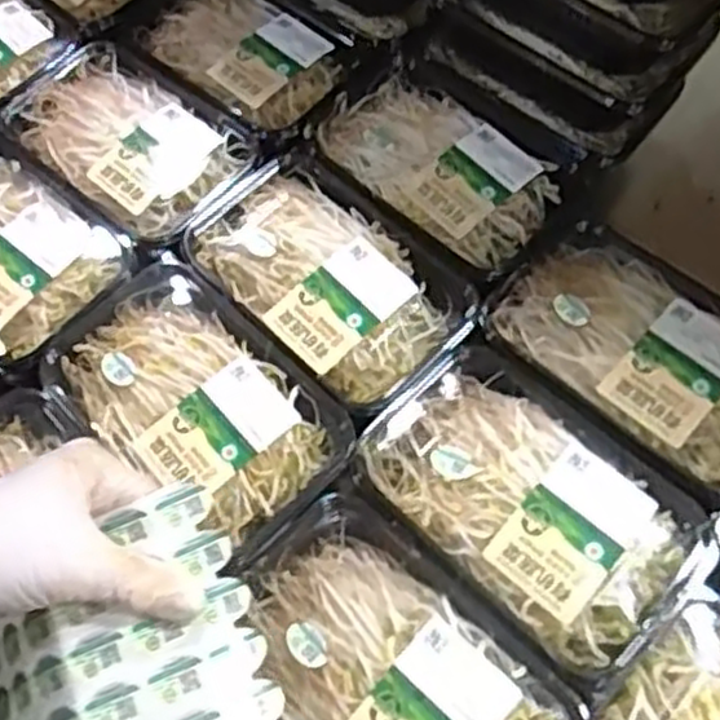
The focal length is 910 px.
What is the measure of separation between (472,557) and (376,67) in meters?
0.37

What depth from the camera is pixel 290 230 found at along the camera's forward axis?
2.006 ft

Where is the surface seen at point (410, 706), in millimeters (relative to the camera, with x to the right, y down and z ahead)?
(22, 172, 490)

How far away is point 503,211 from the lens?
63.6 centimetres

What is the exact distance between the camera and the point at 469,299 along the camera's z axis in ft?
1.95

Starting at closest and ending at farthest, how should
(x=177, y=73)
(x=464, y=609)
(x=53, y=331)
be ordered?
(x=464, y=609)
(x=53, y=331)
(x=177, y=73)

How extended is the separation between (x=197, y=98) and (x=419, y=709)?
1.437 ft

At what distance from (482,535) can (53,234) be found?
33.5cm

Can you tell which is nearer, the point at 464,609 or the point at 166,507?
the point at 166,507

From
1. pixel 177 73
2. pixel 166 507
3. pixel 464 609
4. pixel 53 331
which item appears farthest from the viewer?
pixel 177 73

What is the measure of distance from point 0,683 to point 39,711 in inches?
1.63

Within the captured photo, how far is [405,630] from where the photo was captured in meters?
0.51

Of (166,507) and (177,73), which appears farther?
(177,73)

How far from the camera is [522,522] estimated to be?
535mm

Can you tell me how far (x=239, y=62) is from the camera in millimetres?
670

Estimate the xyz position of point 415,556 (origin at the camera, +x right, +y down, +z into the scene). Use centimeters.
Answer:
(2.8, 10.7, 53.1)

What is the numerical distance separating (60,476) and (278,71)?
0.40m

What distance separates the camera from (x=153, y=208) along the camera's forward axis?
62.1 cm

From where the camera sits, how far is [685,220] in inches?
28.58

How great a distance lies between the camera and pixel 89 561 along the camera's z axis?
14.33 inches

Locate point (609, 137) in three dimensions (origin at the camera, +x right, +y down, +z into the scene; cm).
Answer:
(17.7, -16.3, 67.3)

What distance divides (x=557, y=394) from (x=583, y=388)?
21 millimetres

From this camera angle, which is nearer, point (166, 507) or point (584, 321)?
point (166, 507)
